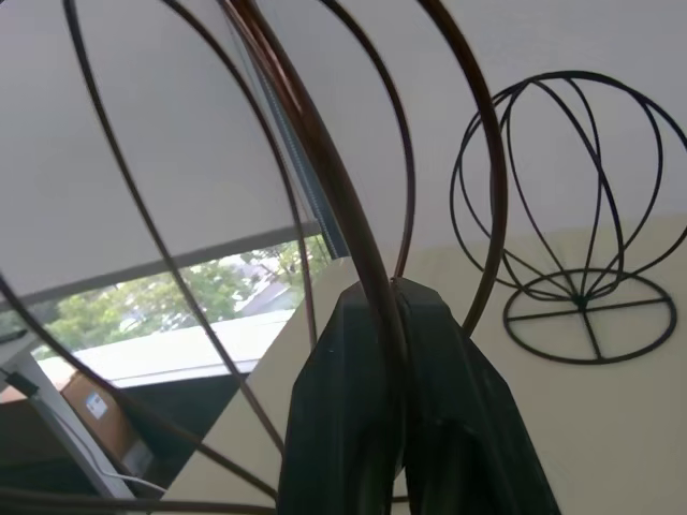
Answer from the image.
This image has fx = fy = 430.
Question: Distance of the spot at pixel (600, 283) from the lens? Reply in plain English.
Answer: Maybe 37.1cm.

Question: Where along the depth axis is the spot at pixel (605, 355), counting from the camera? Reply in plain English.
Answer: About 30.4cm from the camera.

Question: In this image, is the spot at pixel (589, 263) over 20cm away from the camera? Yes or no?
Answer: yes

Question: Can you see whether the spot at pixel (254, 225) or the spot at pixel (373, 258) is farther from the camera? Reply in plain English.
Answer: The farther one is the spot at pixel (254, 225).

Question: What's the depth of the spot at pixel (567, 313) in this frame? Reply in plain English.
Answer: Estimated at 35.2cm.

